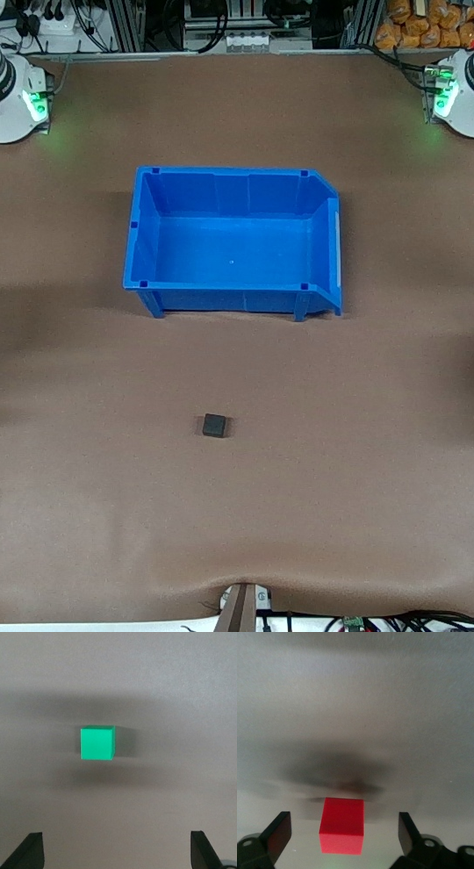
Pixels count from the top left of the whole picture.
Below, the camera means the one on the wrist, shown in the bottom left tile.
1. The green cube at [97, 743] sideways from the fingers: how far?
2.8 centimetres left, more or less.
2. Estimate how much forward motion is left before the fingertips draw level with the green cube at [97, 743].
Looks like 12.3 centimetres.
